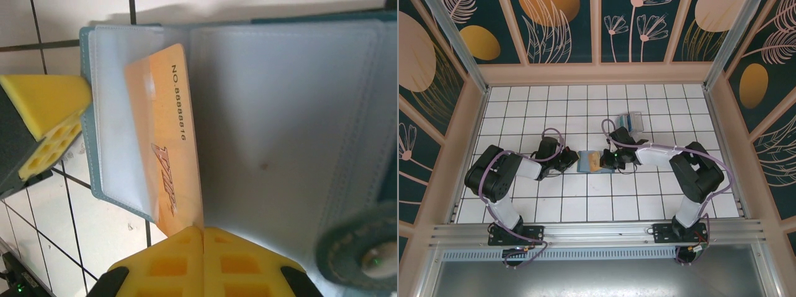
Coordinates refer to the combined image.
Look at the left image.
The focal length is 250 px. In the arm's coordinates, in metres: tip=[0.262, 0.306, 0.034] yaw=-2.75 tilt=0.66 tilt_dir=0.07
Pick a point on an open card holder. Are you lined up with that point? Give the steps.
Open card holder: pixel (279, 124)
Going straight down, the gripper lands at: (234, 215)
Error right in the picture ~ 0.018 m
Error up in the picture ~ 0.043 m
Picture right, in the arm's axes = (cos(yaw), sin(yaw)) = (cos(-2.75), sin(-2.75)) = (-0.924, -0.382)
Picture up, in the arm's axes = (-sin(yaw), cos(yaw)) = (0.382, -0.924)
Move = error right * picture right + error up * picture up = 0.018 * (-0.924, -0.382) + 0.043 * (0.382, -0.924) = (0.000, -0.047) m
New position = tip + move = (0.262, 0.306) + (0.000, -0.047) = (0.262, 0.259) m
Length of the move = sqrt(0.000**2 + (-0.047)**2) = 0.047 m
Lined up (within 0.02 m)? 0.047 >= 0.02, so no
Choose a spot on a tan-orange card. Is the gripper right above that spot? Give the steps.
Tan-orange card: pixel (162, 133)
Going straight down, the gripper lands at: (234, 215)
Error right in the picture ~ -0.020 m
Error up in the picture ~ 0.040 m
Picture right, in the arm's axes = (cos(yaw), sin(yaw)) = (cos(-2.75), sin(-2.75)) = (-0.924, -0.382)
Picture up, in the arm's axes = (-sin(yaw), cos(yaw)) = (0.382, -0.924)
Move = error right * picture right + error up * picture up = -0.020 * (-0.924, -0.382) + 0.040 * (0.382, -0.924) = (0.034, -0.029) m
New position = tip + move = (0.262, 0.306) + (0.034, -0.029) = (0.296, 0.277) m
Length of the move = sqrt(0.034**2 + (-0.029)**2) = 0.045 m
Lined up (within 0.02 m)? 0.045 >= 0.02, so no
